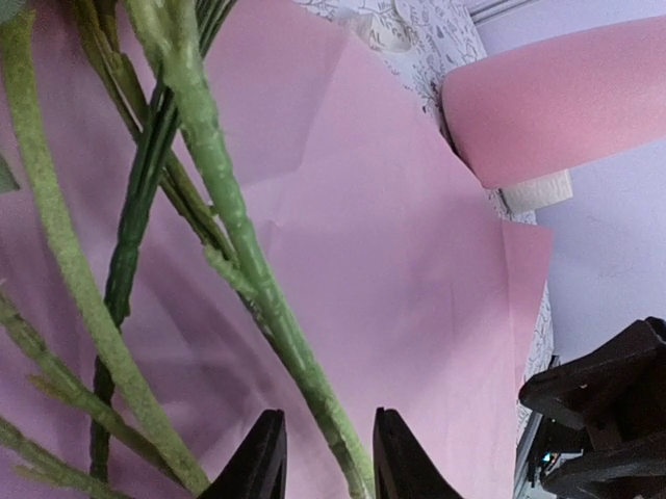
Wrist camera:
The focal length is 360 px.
Prompt: How far off is the point at 529,163 from whoever took this picture? Tell me briefly.
Response: Roughly 265 mm from the viewpoint.

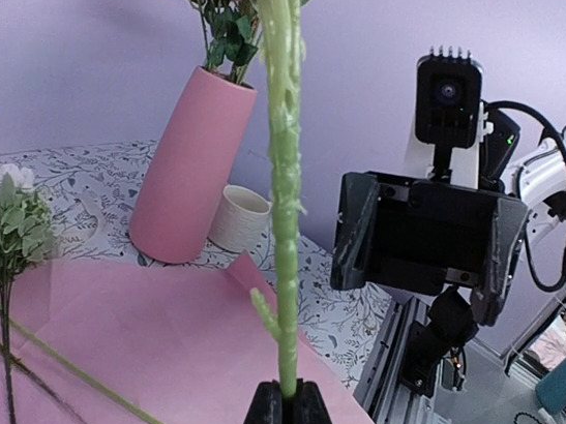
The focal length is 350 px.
Prompt: How far off is the point at 395,154 from whoever took this picture? Tell me briefly.
Response: Roughly 729 mm from the viewpoint.

